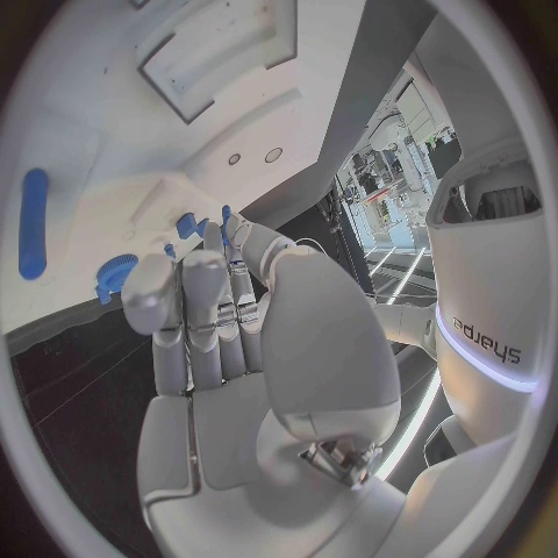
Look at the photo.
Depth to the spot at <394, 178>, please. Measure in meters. 2.222m
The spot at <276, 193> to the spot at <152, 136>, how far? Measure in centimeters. 24.9cm
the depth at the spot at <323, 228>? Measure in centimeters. 69.6cm
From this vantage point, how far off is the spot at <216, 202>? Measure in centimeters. 18.8cm
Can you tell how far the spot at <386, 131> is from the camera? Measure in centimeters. 152.9cm
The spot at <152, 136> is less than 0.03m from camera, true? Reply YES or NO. NO
